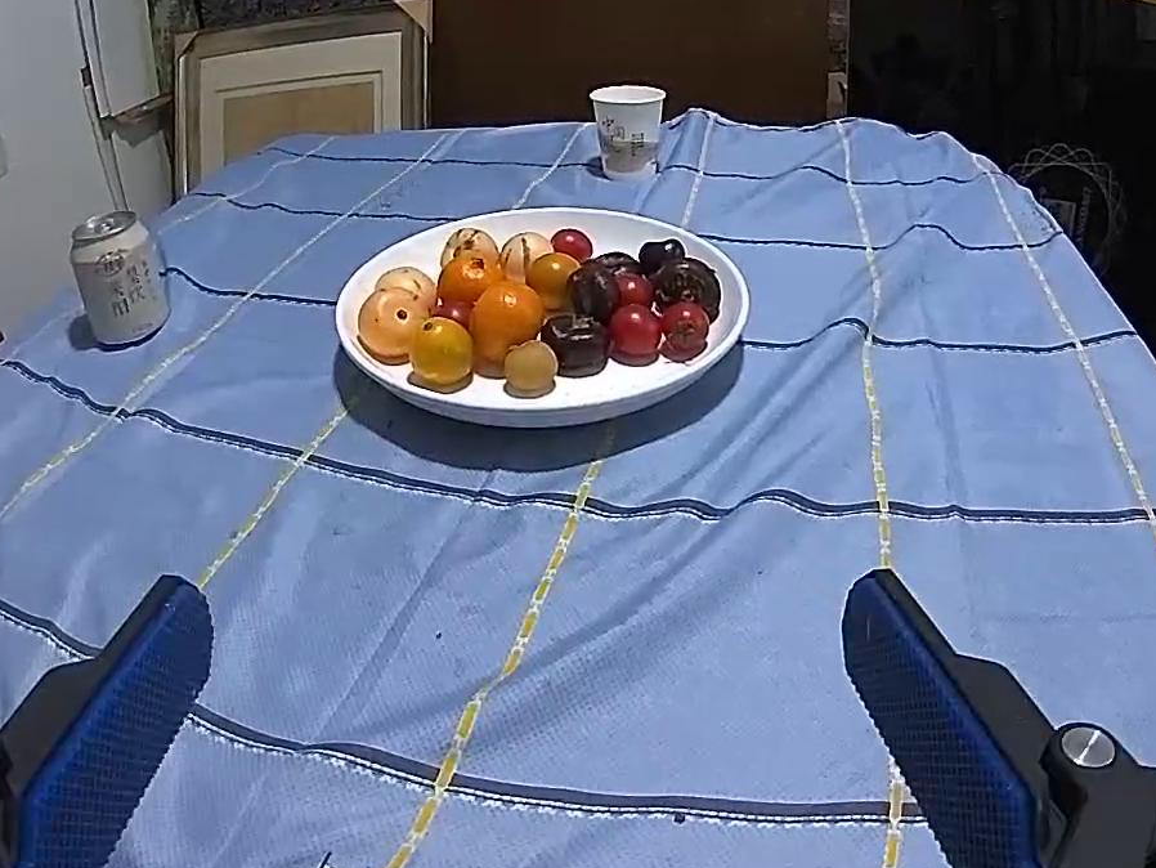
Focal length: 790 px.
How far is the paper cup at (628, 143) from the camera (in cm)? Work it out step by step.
Physical size ≈ 9.1 cm
Opposite edges: (628, 85), (628, 177)
Size in pixels = 177 − 85 = 92 px
Depth = focal length × physical size / size in pixels = 790 × 9.1 / 92 = 78.1 cm
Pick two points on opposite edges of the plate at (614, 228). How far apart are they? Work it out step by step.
Physical size ≈ 25.3 cm
Opposite edges: (336, 317), (745, 317)
Size in pixels = 745 − 336 = 409 px
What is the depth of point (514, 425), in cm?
41.1
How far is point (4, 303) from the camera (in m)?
1.40
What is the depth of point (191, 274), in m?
0.64
